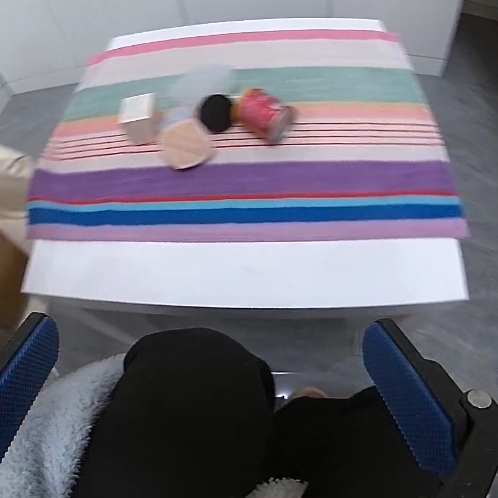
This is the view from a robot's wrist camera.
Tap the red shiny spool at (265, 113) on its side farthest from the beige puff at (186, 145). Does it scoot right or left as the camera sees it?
left
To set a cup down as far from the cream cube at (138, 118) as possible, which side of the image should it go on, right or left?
right
